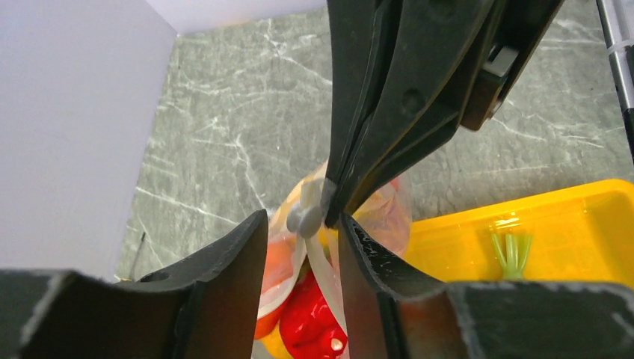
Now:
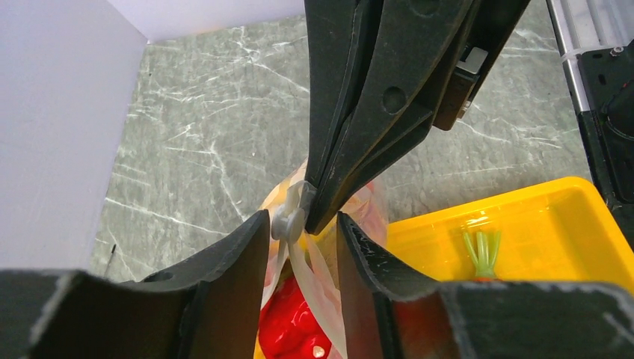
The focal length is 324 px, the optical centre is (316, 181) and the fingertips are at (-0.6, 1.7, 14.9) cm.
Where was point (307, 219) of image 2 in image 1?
[326, 215]
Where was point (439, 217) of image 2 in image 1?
[467, 217]
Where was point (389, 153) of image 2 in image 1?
[412, 152]
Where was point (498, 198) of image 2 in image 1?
[530, 200]
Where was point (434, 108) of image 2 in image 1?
[459, 109]
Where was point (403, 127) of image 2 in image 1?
[426, 127]
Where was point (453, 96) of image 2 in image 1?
[480, 97]
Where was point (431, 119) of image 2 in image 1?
[457, 119]
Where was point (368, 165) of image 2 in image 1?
[389, 164]
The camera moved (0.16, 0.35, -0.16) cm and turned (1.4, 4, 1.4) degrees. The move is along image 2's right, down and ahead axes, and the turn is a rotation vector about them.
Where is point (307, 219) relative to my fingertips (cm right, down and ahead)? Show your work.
Same point in image 1: (326, 215)
Lens distortion: small
Corrected for the turn = (326, 215) rotated by (-1.4, -4, -1.4) degrees = (304, 223)
Shift in y = 223 - 219 = 4 px, too small to triangulate
Depth by eye ~ 15.2 cm
Right of the camera = (x - centre x) * depth / focal length = (307 - 316) * 15.2 / 324 = -0.4 cm
Down from the camera = (y - centre y) * depth / focal length = (219 - 181) * 15.2 / 324 = 1.8 cm
Offset = (right, down, depth) - fingertips = (-0.4, 1.8, 15.2) - (-0.6, 1.7, 14.9) = (0.2, 0.1, 0.3) cm
Between the fingers? yes
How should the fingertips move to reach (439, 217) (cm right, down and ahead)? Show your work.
Same point in image 1: (467, 217)
Lens distortion: small
Corrected for the turn = (467, 217) rotated by (-1.4, -4, -1.4) degrees = (442, 221)
Shift in y = 221 - 217 = 4 px, too small to triangulate
Depth by eye ~ 33.8 cm
Right of the camera ~ 13.0 cm
Down from the camera ~ 3.7 cm
Offset = (right, down, depth) - fingertips = (13.0, 3.7, 33.8) - (-0.6, 1.7, 14.9) = (13.6, 2.0, 18.9) cm
Between the fingers? no
